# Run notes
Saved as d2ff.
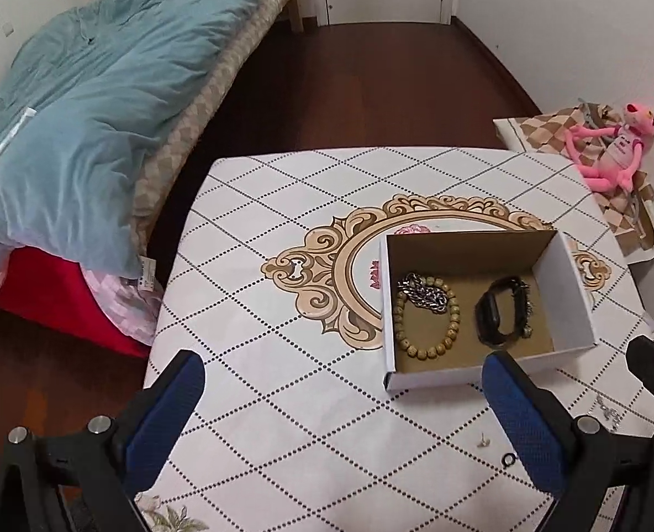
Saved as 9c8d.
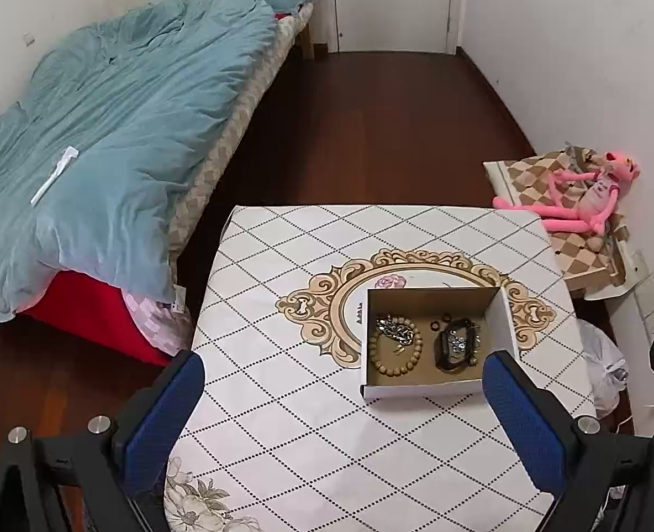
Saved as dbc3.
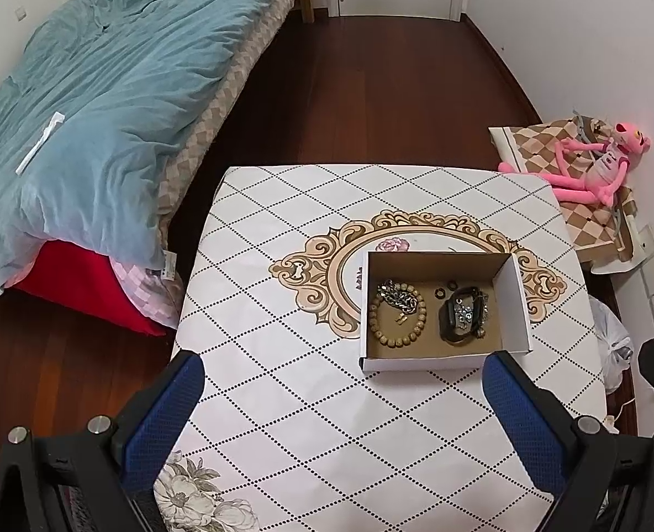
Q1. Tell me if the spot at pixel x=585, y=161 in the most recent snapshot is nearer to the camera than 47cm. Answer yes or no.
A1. No.

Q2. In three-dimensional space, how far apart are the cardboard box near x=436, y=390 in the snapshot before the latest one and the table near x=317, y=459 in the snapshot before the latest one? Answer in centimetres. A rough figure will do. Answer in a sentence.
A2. In the real scene, the cardboard box near x=436, y=390 in the snapshot before the latest one and the table near x=317, y=459 in the snapshot before the latest one are separated by 16cm, point to point.

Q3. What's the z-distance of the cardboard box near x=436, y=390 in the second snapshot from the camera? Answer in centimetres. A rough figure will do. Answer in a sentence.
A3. The distance between the lens and the cardboard box near x=436, y=390 in the second snapshot is 35cm.

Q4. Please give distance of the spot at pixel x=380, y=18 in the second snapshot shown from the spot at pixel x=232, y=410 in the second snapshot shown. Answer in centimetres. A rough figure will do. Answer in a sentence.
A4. A straight line from the spot at pixel x=380, y=18 in the second snapshot shown to the spot at pixel x=232, y=410 in the second snapshot shown would be 242cm long.

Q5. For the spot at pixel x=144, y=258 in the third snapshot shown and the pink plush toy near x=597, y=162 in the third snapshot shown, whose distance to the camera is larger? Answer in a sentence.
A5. Seen from the camera, of the spot at pixel x=144, y=258 in the third snapshot shown and the pink plush toy near x=597, y=162 in the third snapshot shown the further one is the pink plush toy near x=597, y=162 in the third snapshot shown.

